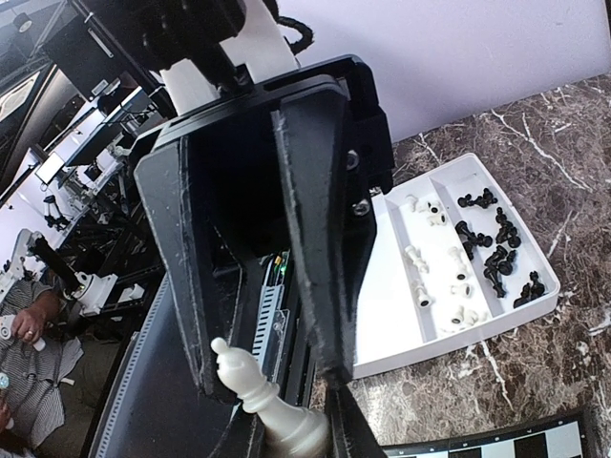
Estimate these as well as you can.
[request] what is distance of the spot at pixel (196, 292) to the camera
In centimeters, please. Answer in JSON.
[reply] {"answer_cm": 8.0}
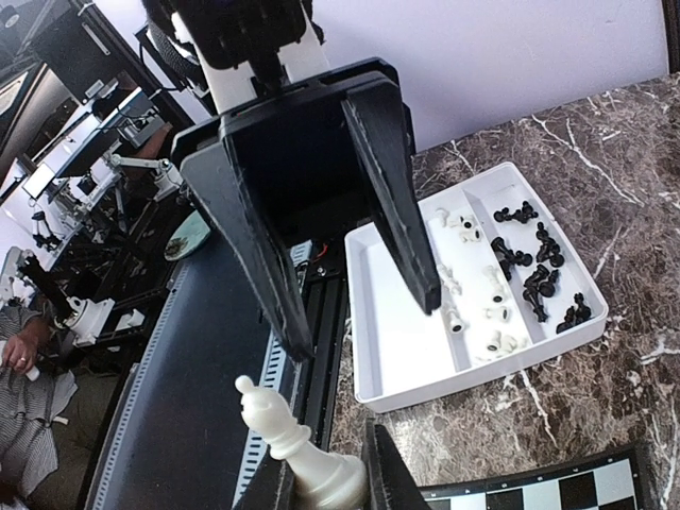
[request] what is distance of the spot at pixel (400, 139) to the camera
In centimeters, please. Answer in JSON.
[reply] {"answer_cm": 11.3}
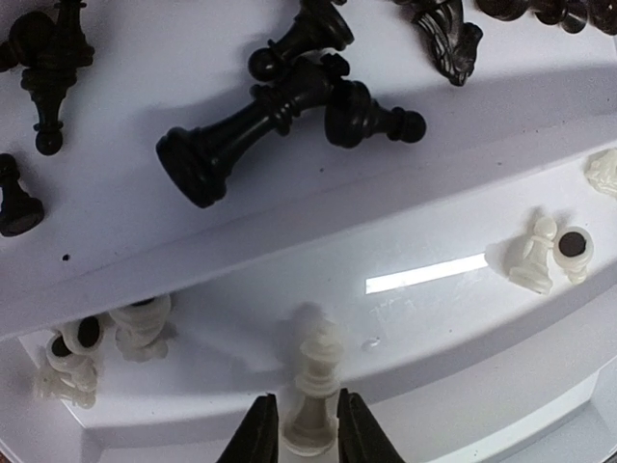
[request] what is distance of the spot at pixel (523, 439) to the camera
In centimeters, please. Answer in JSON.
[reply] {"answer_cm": 13.3}
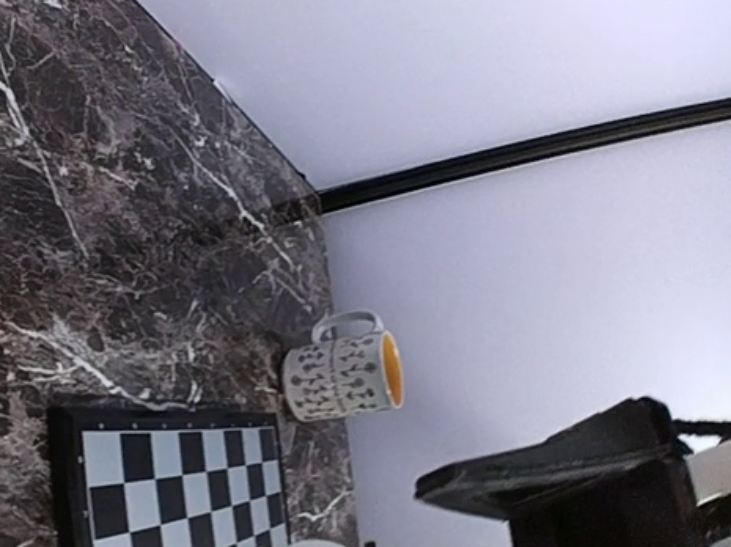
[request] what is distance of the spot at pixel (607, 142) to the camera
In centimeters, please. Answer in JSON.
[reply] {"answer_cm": 85.8}
